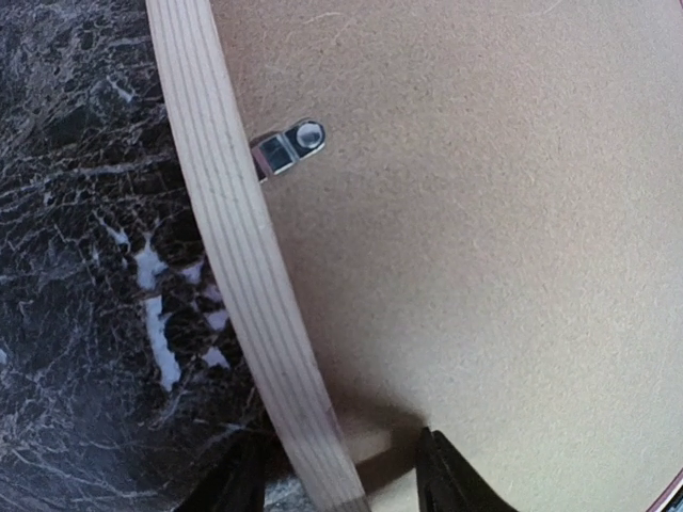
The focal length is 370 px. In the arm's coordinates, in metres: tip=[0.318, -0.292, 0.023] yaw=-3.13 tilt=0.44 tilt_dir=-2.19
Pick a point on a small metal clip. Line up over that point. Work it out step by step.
Small metal clip: at (275, 152)
Where the gripper would land: (340, 451)
Gap right in the image ≈ -0.014 m
Gap up in the image ≈ 0.079 m
Image right, in the arm's axes = (cos(yaw), sin(yaw)) = (cos(-3.13), sin(-3.13)) = (-1.000, -0.012)
Image up, in the arm's axes = (-sin(yaw), cos(yaw)) = (0.012, -1.000)
Move = gap right × image right + gap up × image up = -0.014 × (-1.000, -0.012) + 0.079 × (0.012, -1.000) = (0.015, -0.079) m
Goal = tip + move = (0.318, -0.292) + (0.015, -0.079) = (0.333, -0.371) m
Length of the move = √(0.015² + (-0.079)²) = 0.080 m
Lined up before the move (within 0.02 m)? 0.080 ≥ 0.02, so no
